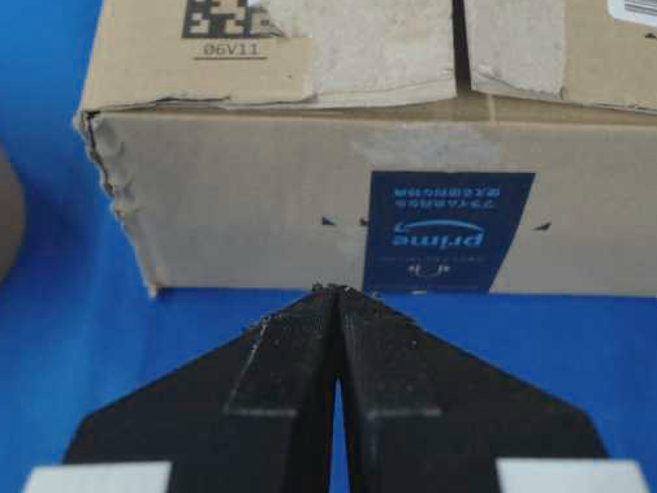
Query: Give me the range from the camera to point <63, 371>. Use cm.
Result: 30 cm.
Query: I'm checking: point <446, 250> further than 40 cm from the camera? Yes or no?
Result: No.
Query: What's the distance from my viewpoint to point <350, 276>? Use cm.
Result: 31 cm.
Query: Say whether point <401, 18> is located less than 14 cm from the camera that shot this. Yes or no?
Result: No.
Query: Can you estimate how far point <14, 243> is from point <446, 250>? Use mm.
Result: 160 mm.
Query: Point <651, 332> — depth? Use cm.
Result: 31 cm.
